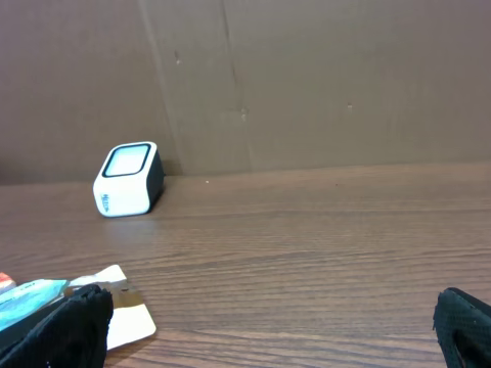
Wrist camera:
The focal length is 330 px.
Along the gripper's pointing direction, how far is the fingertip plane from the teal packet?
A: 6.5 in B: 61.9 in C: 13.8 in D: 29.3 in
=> A
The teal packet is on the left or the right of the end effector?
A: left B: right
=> A
